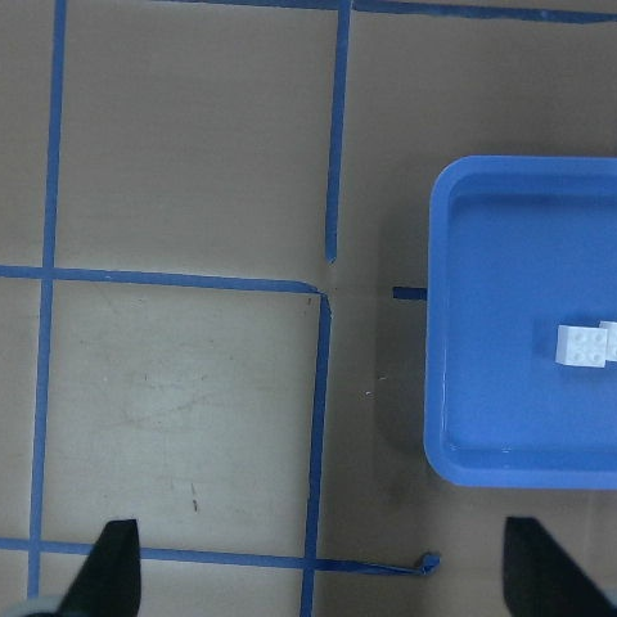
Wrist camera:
Prompt: Would a 20 centimeters advance of the TCP along its approach vector fall short of the blue tray at (545, 243)? (yes/no)
Response: yes

Prompt: To line the hand up with the blue tray at (545, 243), how far left or right, and how far up or down in centimetres?
Response: 21.1 centimeters to the right / 7.5 centimeters up

